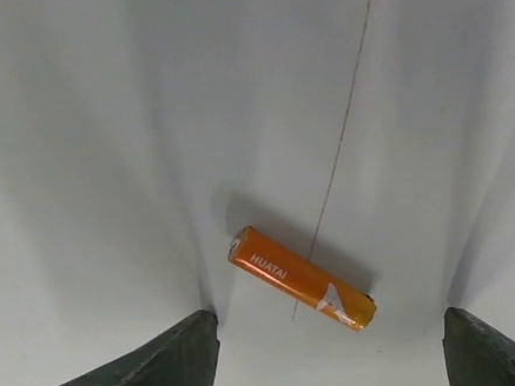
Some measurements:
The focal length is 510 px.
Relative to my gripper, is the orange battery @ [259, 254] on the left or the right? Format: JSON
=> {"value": "left"}
